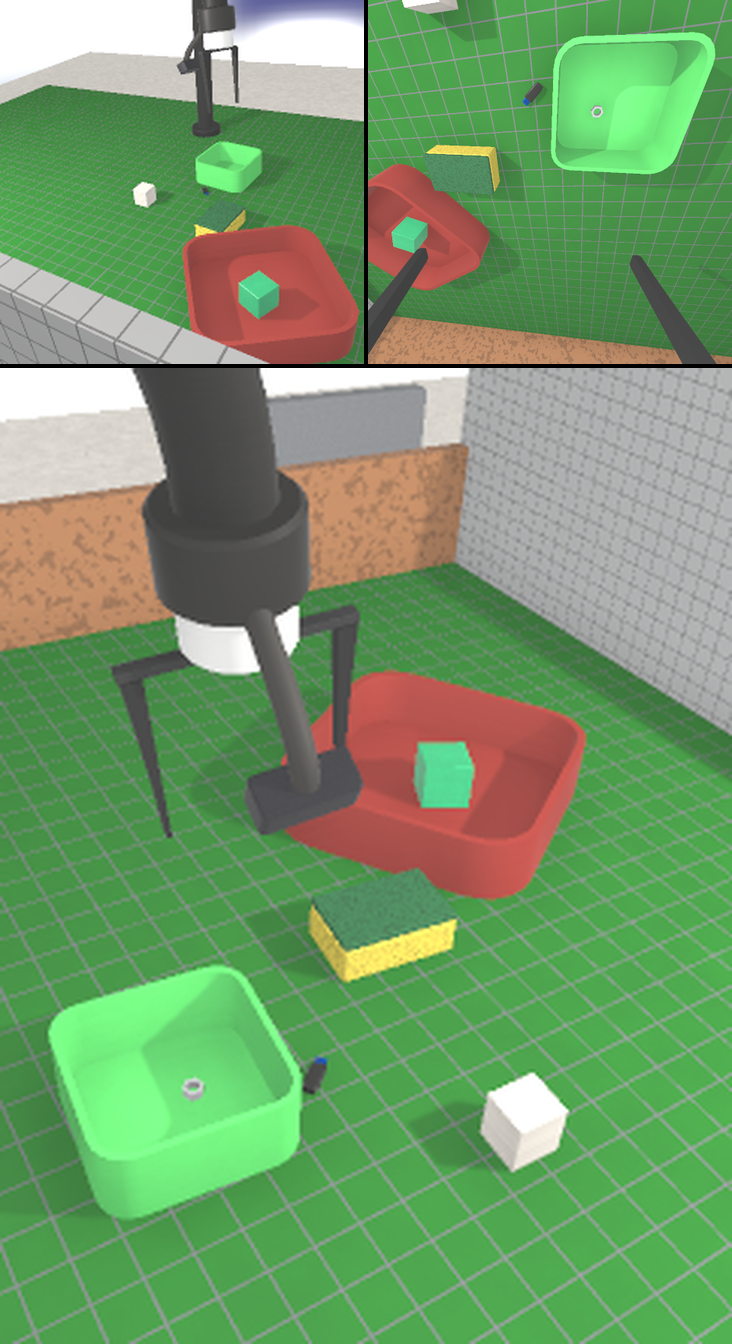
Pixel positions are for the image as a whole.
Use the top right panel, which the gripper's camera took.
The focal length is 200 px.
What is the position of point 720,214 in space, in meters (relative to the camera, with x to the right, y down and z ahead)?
(0.259, 0.051, 0.335)

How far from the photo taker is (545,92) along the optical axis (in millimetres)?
252

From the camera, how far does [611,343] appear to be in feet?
1.990

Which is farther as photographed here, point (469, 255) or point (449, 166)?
point (469, 255)

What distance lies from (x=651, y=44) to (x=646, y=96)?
51mm

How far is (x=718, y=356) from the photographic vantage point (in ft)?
1.912

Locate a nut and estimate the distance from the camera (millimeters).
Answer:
(598, 114), 256 millimeters

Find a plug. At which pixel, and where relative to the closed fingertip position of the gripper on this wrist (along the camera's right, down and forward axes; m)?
[533,93], offset (-0.011, -0.146, 0.147)

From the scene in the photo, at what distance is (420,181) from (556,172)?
0.227 metres

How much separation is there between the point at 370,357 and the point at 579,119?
91.7cm

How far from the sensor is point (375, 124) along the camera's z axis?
0.287m

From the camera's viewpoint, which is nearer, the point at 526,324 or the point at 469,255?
the point at 469,255

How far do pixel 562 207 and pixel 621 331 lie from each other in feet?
1.483

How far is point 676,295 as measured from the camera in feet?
1.500

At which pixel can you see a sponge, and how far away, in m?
(463, 168), 0.275 m

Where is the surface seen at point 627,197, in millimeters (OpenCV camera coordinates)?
(119, 23, 328)

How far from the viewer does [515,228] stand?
38.6 centimetres

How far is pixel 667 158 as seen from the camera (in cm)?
23.2

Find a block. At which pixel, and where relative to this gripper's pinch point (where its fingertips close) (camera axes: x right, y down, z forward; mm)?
[409, 234], offset (-257, 63, 260)

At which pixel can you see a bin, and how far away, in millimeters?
(629,98), 249 millimeters

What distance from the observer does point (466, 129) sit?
28.4 cm

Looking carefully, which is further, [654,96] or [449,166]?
[449,166]
